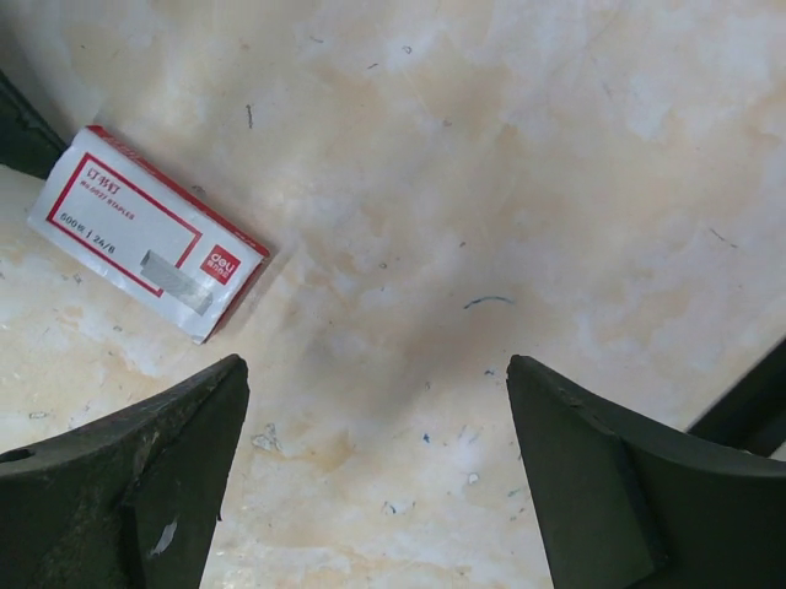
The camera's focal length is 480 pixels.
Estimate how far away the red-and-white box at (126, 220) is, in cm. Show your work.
Physical size ≈ 6.9 cm
Opposite edges: (54, 168), (234, 300)
Size in pixels = √((234 − 54)² + (300 − 168)²) = 223 px
Depth = focal length × physical size / size in pixels = 480 × 6.9 / 223 = 14.9 cm
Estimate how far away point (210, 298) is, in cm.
16.2
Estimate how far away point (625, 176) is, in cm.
16.5
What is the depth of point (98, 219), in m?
0.15
